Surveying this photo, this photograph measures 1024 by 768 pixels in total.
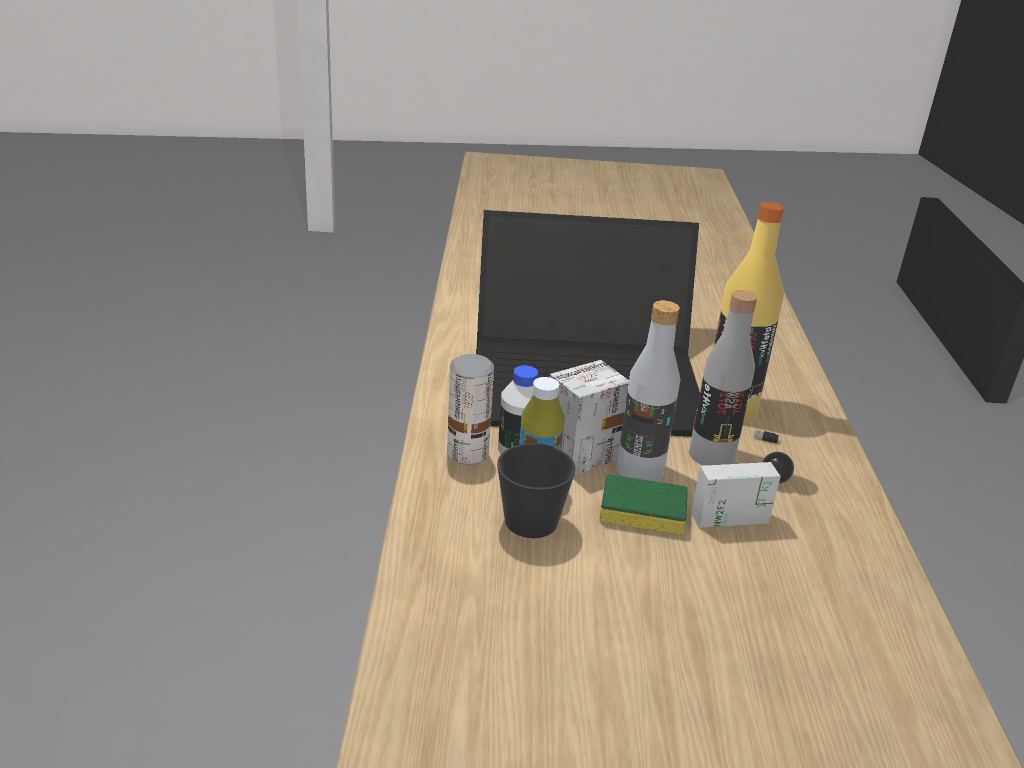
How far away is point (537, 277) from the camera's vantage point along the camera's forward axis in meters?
1.471

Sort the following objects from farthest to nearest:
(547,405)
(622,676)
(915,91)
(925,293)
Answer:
1. (915,91)
2. (925,293)
3. (547,405)
4. (622,676)

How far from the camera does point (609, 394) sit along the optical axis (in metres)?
1.190

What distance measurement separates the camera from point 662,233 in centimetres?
146.6

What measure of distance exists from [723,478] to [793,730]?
0.301 metres

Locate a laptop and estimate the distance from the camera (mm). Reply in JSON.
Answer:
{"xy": [583, 295], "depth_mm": 1477}

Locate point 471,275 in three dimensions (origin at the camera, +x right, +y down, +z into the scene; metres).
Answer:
(-0.071, -0.190, 1.717)

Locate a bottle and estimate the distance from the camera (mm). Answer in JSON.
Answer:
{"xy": [651, 400], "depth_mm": 1156}

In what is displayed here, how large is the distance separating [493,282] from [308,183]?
2.120 metres

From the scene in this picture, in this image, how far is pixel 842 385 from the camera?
2785mm

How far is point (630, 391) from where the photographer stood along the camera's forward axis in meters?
1.174

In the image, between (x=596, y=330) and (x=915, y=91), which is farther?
(x=915, y=91)

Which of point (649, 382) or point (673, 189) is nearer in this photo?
point (649, 382)

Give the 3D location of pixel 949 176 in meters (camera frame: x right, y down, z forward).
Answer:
(2.018, -0.957, 4.531)

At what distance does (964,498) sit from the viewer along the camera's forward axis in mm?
2350

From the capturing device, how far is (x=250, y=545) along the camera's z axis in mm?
2046

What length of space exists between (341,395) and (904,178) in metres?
3.079

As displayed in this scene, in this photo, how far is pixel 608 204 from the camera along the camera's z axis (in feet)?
6.777

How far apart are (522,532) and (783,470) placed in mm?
344
